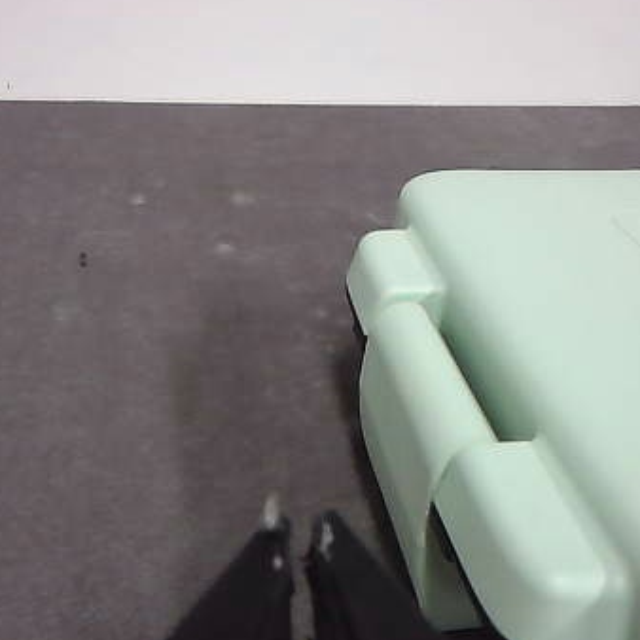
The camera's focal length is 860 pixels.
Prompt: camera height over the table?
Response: 8 inches.

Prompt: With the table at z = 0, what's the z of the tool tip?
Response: 5 inches.

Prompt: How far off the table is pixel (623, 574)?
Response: 3 inches.

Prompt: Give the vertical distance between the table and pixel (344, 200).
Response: 0 inches.

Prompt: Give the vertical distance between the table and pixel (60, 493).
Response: 0 inches.

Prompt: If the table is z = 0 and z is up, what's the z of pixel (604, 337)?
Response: 3 inches.

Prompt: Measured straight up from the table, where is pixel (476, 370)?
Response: 3 inches.

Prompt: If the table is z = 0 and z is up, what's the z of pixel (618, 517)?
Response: 3 inches.

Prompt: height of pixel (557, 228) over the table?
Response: 3 inches.

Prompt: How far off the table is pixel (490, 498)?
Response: 3 inches.

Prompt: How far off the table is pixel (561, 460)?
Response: 3 inches.

